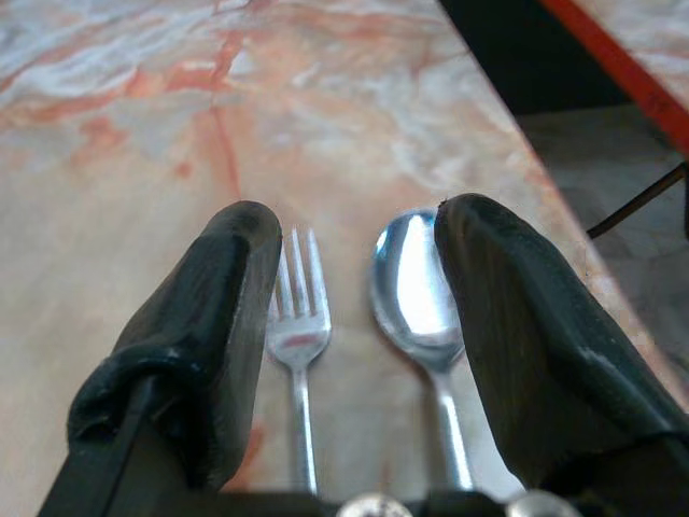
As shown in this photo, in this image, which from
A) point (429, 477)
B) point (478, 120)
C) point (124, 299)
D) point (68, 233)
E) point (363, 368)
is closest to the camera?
point (429, 477)

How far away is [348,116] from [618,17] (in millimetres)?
207

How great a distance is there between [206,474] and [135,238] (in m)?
0.162

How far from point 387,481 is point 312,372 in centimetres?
4.2

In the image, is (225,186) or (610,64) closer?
(225,186)

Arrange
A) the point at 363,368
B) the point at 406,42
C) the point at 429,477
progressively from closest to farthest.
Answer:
the point at 429,477
the point at 363,368
the point at 406,42

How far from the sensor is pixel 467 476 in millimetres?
124

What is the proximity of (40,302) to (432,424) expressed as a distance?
162 millimetres

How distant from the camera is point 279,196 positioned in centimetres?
21.4

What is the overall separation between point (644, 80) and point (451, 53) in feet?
0.387

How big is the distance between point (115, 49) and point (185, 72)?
0.085 meters

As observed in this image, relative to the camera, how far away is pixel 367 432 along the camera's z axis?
13.6cm

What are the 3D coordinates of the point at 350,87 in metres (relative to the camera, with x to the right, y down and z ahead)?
(0.006, -0.105, 0.281)

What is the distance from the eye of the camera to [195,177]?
0.756ft

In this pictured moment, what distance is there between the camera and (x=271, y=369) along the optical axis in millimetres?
152

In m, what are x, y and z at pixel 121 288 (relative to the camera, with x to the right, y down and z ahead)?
(-0.092, 0.015, 0.184)

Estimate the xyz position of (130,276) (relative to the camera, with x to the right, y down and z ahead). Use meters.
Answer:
(-0.089, 0.010, 0.187)

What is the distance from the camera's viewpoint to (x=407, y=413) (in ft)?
0.454

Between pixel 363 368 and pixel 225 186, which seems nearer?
pixel 363 368

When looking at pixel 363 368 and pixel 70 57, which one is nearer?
pixel 363 368

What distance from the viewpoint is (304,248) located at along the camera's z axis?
0.188 meters

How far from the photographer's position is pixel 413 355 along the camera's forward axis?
0.147 m

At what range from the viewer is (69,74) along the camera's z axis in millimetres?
325
